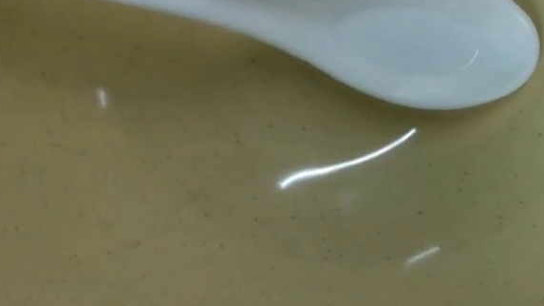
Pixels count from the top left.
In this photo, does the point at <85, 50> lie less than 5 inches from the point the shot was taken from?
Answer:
No
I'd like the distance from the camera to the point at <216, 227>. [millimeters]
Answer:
241 millimeters
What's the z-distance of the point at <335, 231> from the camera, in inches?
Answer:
9.7 inches
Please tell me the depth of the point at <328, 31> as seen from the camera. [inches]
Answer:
9.5 inches
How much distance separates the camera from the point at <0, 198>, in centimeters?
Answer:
20.7 centimeters
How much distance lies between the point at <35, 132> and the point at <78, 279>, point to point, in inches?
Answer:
1.6 inches
